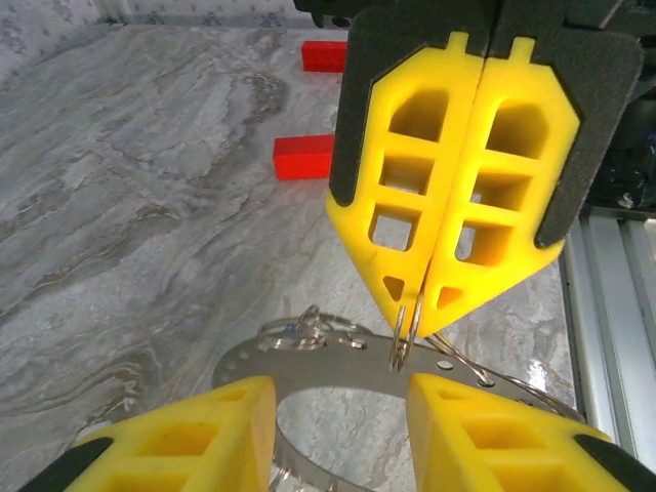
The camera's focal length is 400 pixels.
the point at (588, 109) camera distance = 72 mm
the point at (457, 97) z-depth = 76 mm
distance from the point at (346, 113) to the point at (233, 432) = 62 mm
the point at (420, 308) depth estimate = 91 mm
